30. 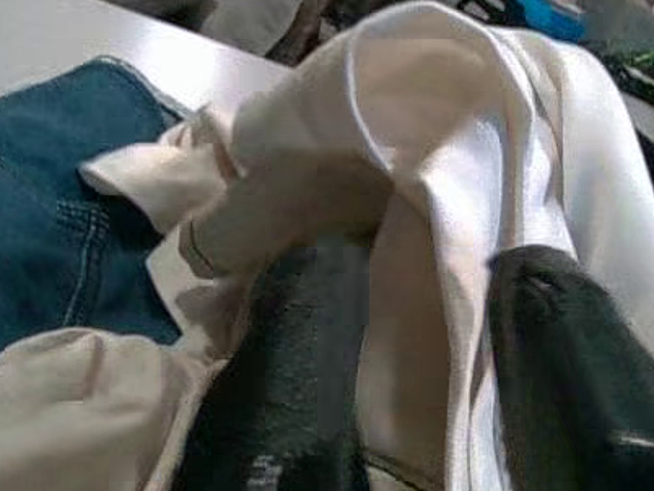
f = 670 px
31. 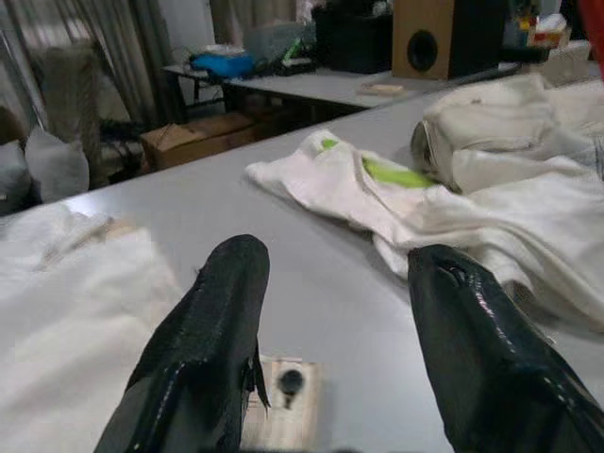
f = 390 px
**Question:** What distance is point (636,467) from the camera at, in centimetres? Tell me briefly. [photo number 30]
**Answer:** Roughly 6.0 cm.

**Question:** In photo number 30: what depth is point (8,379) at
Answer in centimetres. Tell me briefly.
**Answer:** About 16.0 cm from the camera.

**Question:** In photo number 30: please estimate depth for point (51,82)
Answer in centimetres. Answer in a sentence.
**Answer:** I'd say 34.5 cm.

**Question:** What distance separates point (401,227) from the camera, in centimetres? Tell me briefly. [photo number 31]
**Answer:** 38.5 cm from the camera.

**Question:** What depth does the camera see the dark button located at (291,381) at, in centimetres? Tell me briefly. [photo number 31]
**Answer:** Approximately 24.7 cm.

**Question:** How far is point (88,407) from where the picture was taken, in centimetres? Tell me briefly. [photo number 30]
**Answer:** 15.5 cm from the camera.

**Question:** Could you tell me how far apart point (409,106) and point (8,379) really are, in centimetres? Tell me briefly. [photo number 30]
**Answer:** approx 11.1 cm

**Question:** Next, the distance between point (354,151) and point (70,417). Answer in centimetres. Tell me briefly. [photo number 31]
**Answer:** Estimated: 50.5 cm.

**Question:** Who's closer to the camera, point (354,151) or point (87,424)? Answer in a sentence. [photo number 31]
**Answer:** Point (87,424) is closer.

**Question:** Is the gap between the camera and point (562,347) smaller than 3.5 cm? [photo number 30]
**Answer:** nope

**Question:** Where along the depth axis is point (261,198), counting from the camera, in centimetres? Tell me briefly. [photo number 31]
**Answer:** About 52.4 cm.

